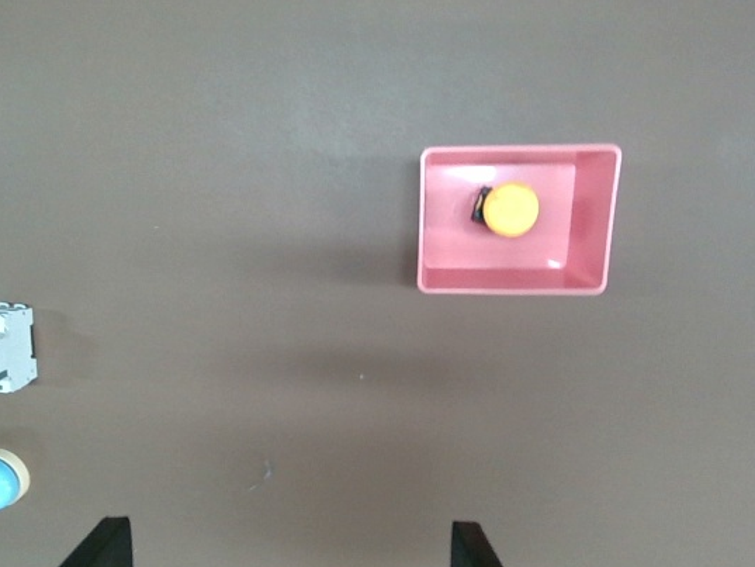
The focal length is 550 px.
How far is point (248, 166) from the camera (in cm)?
48.5
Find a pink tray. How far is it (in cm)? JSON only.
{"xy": [561, 258], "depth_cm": 47.9}
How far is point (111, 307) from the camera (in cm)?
53.0
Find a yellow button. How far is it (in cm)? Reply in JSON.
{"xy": [512, 204], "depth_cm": 39.0}
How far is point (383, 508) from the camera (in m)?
0.56
